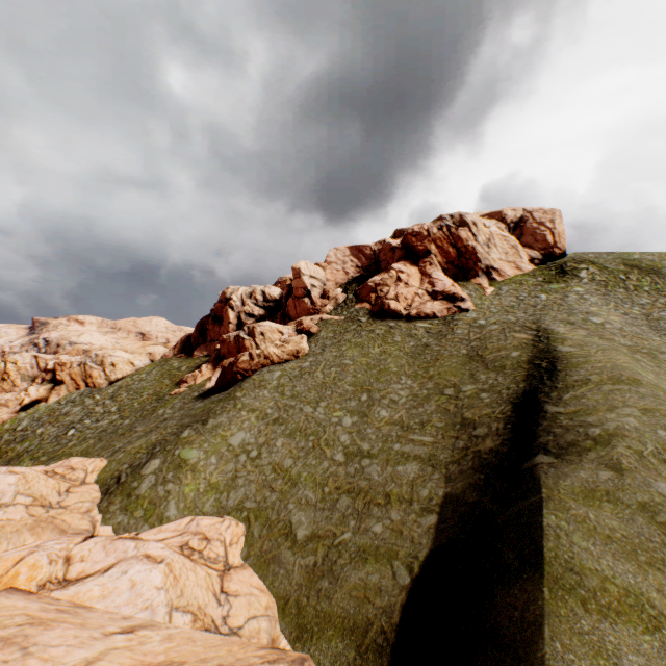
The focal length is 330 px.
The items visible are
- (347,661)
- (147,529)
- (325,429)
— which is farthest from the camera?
(325,429)

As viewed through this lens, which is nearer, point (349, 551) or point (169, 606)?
point (169, 606)

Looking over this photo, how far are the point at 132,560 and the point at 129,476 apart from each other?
12.6 meters

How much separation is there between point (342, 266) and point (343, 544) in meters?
45.4

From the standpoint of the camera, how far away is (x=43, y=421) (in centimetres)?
4675

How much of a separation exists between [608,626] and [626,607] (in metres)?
0.86

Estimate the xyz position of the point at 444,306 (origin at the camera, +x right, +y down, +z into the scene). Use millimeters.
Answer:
(13973, -3315, 41594)

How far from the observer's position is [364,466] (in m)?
22.0

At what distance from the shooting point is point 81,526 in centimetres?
1822

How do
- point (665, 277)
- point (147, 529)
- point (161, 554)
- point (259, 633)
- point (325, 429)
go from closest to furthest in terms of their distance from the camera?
point (259, 633) < point (161, 554) < point (147, 529) < point (325, 429) < point (665, 277)

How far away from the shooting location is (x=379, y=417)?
26469mm

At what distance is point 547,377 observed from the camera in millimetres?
22125

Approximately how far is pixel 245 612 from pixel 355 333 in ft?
97.6

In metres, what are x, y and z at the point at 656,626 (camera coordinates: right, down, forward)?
(8.13, 7.39, 8.38)

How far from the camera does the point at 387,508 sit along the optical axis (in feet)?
59.7

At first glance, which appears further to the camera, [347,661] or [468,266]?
[468,266]

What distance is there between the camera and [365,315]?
44.0 meters

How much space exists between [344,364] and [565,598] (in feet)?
86.1

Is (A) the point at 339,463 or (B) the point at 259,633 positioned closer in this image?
(B) the point at 259,633

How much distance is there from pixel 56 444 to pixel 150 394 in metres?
11.1

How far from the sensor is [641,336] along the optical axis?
29.1m

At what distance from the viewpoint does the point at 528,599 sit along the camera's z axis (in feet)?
30.7

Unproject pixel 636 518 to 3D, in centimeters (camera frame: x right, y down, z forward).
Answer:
(971, 595, 1066)
